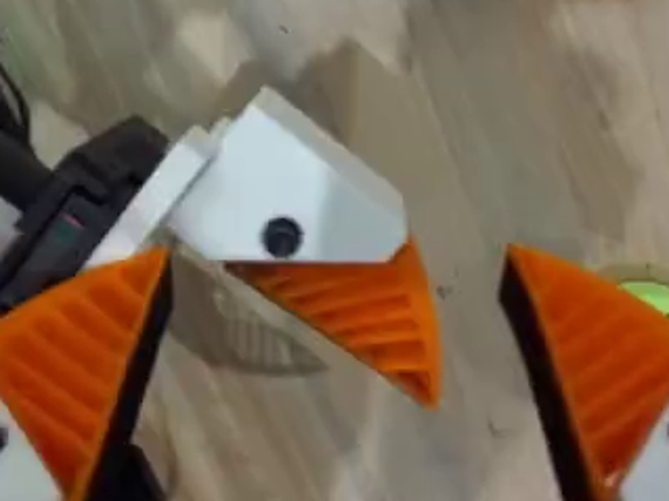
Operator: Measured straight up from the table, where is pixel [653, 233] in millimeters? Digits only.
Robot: 0
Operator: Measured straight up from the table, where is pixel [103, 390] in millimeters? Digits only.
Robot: 271
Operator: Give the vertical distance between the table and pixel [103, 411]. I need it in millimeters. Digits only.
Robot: 275
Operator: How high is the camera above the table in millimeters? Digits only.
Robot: 356
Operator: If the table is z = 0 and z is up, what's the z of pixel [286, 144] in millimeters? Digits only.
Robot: 174
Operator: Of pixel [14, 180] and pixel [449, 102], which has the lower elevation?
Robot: pixel [449, 102]
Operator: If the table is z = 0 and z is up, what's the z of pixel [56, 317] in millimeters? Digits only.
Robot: 257
